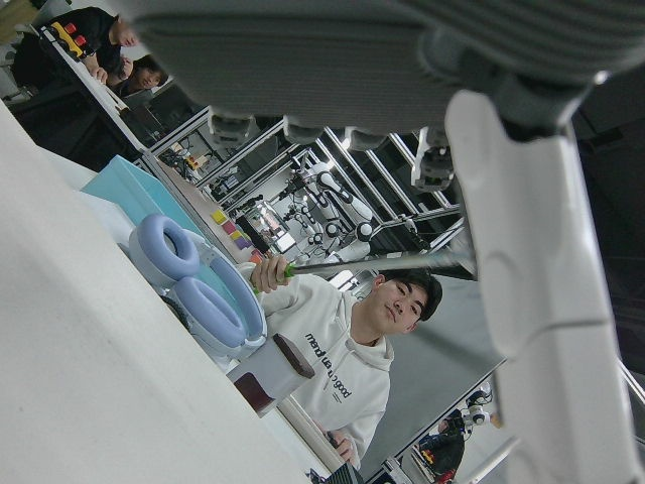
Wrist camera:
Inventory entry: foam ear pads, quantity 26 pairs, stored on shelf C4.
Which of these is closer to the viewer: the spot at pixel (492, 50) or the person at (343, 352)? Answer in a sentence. When the spot at pixel (492, 50) and the person at (343, 352) are compared by distance to the camera, the closer is the spot at pixel (492, 50).
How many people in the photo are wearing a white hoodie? One person is wearing a white hoodie.
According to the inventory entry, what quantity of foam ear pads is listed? The entry lists 26 pairs of foam ear pads.
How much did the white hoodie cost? The photo can't show what the hoodie cost, so I can't tell.
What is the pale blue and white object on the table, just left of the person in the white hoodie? A pair of headphones.
